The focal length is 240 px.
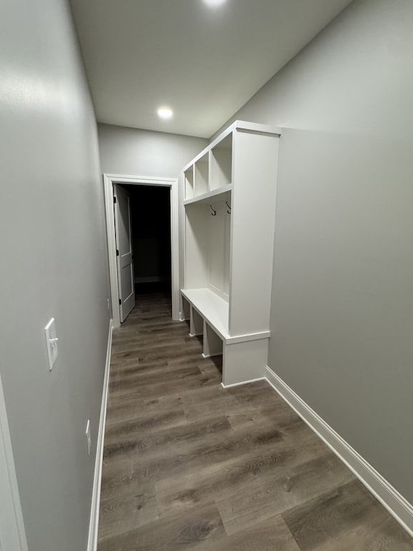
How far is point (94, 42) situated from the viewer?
168 cm

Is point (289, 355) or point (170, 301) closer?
point (289, 355)

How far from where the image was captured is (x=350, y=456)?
153 cm

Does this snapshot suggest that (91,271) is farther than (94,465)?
Yes

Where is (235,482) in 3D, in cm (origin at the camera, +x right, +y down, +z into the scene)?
(17, 119, 143)

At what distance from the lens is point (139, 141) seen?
10.4 ft

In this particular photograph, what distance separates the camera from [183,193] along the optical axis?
11.1ft

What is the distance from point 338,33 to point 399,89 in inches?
25.4

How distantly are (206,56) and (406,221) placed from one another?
1838 millimetres

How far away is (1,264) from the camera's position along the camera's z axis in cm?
46

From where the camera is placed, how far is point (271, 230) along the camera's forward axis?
2117 millimetres

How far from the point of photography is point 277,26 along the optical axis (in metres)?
1.54

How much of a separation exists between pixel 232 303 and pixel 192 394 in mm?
866

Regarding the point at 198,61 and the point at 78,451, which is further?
the point at 198,61

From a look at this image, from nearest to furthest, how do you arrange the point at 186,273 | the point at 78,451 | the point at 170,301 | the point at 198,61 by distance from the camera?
1. the point at 78,451
2. the point at 198,61
3. the point at 186,273
4. the point at 170,301

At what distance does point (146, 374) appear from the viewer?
7.99 feet

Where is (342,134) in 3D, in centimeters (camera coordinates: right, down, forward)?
(83, -86, 146)

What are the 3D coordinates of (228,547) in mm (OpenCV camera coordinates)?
(101, 1252, 1150)

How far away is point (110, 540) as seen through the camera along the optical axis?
117 centimetres

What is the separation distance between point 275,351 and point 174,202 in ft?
7.82

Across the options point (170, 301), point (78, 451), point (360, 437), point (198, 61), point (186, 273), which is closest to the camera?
point (78, 451)

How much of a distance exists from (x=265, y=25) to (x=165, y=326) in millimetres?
3269

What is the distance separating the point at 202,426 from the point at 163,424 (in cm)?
29
